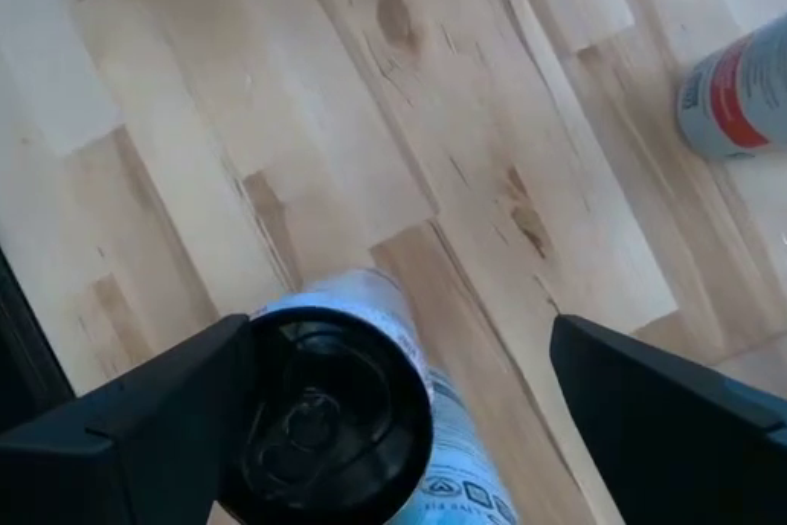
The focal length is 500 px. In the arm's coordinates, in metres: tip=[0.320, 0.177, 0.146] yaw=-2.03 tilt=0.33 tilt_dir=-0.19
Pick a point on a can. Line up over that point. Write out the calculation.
Can: at (760, 92)
Where the gripper would land: (409, 332)
Gap right in the image ~ 0.139 m
Gap up in the image ~ 0.079 m
Image right, in the arm's axes = (cos(yaw), sin(yaw)) = (cos(-2.03), sin(-2.03)) = (-0.443, -0.896)
Image up, in the arm's axes = (-sin(yaw), cos(yaw)) = (0.896, -0.443)
Move = gap right * image right + gap up * image up = 0.139 * (-0.443, -0.896) + 0.079 * (0.896, -0.443) = (0.009, -0.160) m
Target = tip + move = (0.320, 0.177) + (0.009, -0.160) = (0.329, 0.017) m
Length of the move = sqrt(0.009**2 + (-0.160)**2) = 0.160 m
Lined up already (within 0.02 m)? 0.160 >= 0.02, so no
